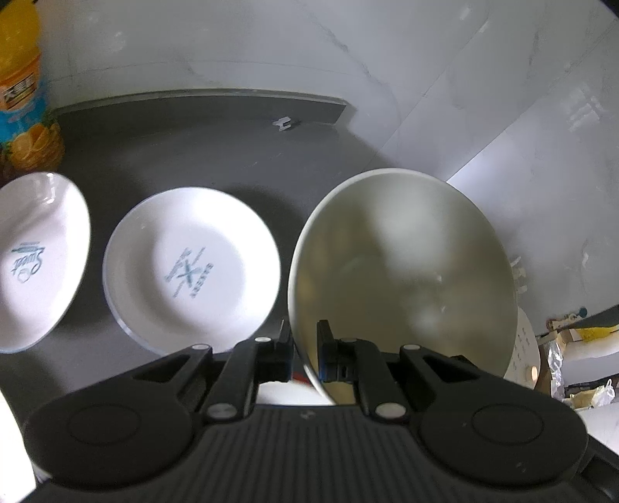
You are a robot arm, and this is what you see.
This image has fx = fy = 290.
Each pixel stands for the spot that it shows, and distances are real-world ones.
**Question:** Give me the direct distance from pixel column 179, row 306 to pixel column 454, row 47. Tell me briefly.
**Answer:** ~55.2 centimeters

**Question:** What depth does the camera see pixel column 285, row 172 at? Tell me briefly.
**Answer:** Roughly 38.1 centimeters.

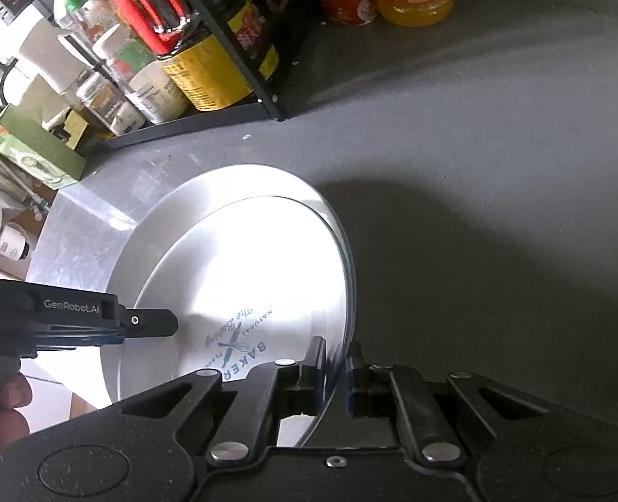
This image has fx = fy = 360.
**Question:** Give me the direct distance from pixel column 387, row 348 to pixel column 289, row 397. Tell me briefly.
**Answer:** ~12.9 centimeters

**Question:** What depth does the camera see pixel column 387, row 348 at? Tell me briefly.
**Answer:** Roughly 20.8 centimeters.

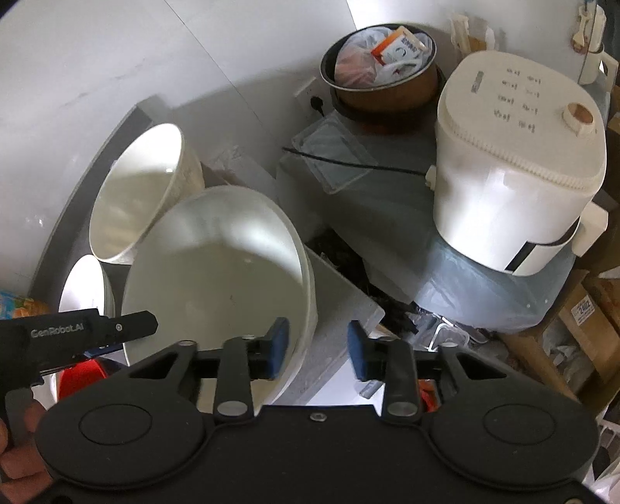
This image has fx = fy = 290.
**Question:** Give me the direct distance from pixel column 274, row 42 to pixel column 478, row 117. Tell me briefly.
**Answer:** ~49.6 centimeters

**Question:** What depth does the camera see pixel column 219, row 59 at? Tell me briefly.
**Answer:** Roughly 44.1 centimeters.

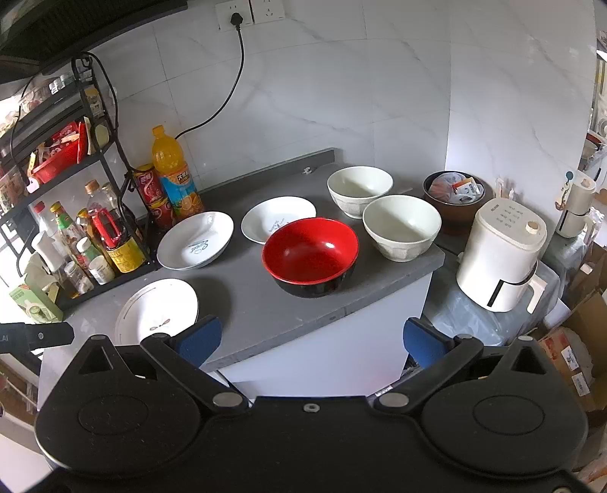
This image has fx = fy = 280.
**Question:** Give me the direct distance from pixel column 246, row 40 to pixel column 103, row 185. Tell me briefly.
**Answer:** ~50.7 centimeters

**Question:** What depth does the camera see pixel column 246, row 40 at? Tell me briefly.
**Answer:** Roughly 55.4 centimeters.

